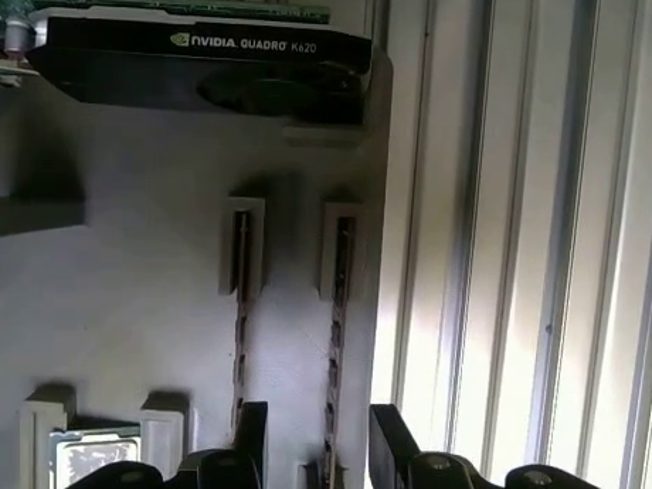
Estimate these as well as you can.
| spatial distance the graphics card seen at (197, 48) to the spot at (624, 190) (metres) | 0.175 |
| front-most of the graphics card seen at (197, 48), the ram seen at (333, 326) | graphics card |
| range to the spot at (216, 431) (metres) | 0.222 |
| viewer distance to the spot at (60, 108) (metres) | 0.206 |
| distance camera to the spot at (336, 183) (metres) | 0.215 |
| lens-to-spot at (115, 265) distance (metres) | 0.214 |
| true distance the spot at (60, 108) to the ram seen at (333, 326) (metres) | 0.135 |
